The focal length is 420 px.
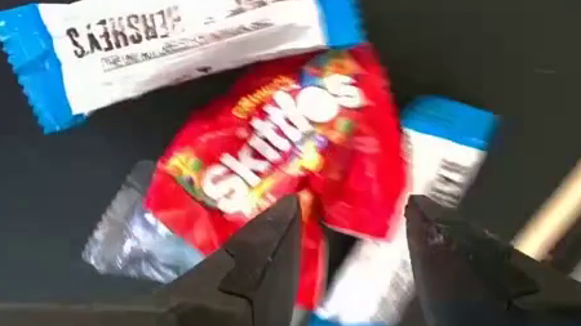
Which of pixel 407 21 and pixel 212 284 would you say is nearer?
pixel 212 284

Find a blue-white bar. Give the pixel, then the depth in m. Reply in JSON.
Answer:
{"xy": [433, 161], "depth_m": 0.129}

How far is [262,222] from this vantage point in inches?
3.39

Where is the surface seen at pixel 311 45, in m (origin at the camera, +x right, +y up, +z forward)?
(0.006, 0.032, 0.114)

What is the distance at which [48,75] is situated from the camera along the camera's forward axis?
118mm

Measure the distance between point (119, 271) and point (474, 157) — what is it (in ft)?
0.406

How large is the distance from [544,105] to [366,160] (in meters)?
0.073

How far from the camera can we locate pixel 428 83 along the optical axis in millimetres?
136

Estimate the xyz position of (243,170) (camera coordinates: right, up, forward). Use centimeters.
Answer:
(-1.3, -0.2, 12.3)

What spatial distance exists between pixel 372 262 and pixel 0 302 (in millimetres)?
134

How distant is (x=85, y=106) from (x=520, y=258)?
4.44 inches

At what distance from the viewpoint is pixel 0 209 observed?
14.3 cm

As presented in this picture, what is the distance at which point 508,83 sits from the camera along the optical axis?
0.450 feet

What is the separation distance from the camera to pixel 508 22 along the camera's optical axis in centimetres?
12.9

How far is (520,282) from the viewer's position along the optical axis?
0.061 meters

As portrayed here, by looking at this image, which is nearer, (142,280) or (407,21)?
(407,21)

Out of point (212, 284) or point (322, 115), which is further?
point (322, 115)

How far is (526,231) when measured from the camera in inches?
6.27

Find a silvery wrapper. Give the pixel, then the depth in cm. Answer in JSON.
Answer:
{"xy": [127, 239], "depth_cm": 14.0}
